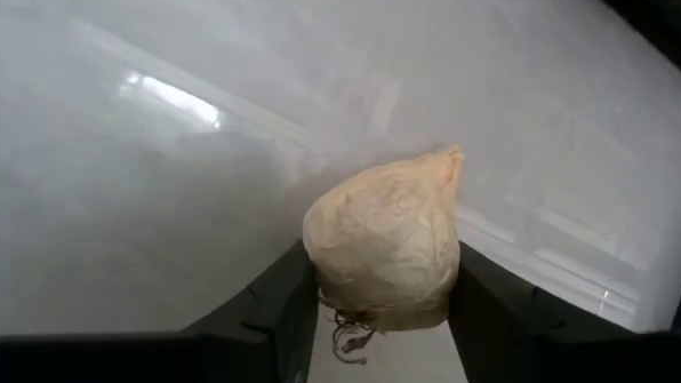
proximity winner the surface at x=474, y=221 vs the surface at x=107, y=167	the surface at x=107, y=167
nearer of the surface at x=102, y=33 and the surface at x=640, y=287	the surface at x=102, y=33
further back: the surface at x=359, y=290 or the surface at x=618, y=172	the surface at x=618, y=172
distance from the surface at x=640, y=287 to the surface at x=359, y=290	0.167 meters
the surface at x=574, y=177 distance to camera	0.157 meters
